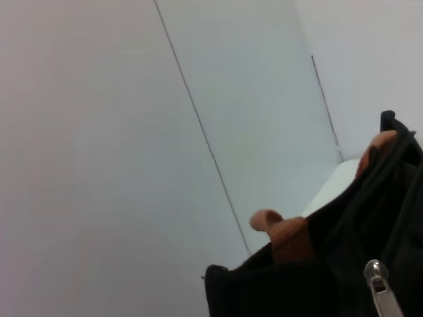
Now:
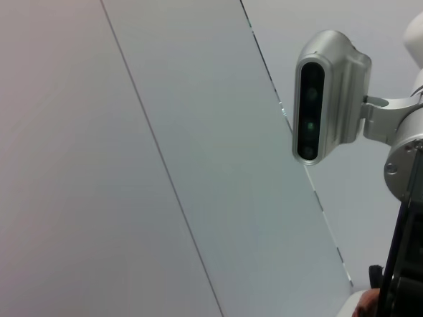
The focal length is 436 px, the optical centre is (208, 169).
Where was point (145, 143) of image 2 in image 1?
out of view
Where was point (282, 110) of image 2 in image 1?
out of view
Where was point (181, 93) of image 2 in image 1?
out of view
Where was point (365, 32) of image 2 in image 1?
out of view
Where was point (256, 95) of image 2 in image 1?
out of view
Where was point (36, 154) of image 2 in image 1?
out of view
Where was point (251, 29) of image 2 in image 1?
out of view
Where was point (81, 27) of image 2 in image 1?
out of view
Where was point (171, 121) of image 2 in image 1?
out of view
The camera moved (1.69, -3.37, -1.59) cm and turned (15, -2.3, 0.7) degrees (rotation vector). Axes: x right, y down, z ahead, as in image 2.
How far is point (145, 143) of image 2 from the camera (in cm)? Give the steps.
Same point in image 1: out of view, so can't triangulate
Depth by eye ≈ 55.2 cm
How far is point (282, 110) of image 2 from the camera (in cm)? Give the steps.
Same point in image 1: out of view, so can't triangulate
Depth by eye ≈ 89.3 cm
